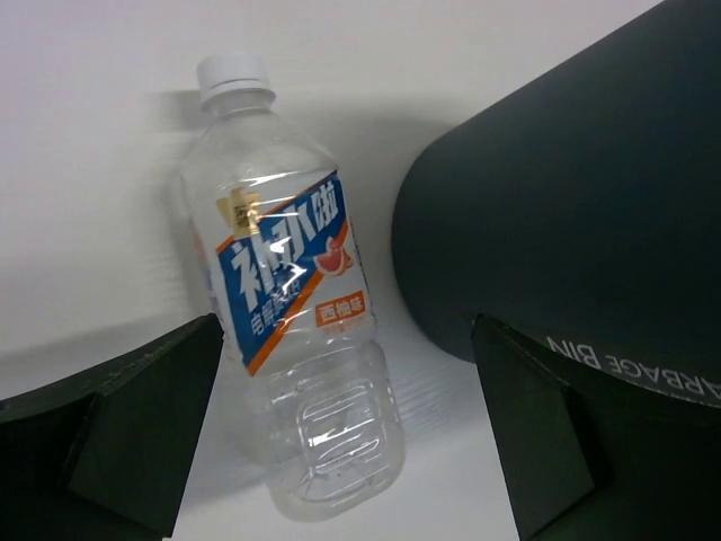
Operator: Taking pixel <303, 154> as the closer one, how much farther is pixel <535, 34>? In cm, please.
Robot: 14.5
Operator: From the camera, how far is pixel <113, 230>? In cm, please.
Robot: 19.8
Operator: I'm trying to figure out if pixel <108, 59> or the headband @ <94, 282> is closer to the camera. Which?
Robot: No headband in view.
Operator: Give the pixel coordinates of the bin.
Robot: <563, 203>
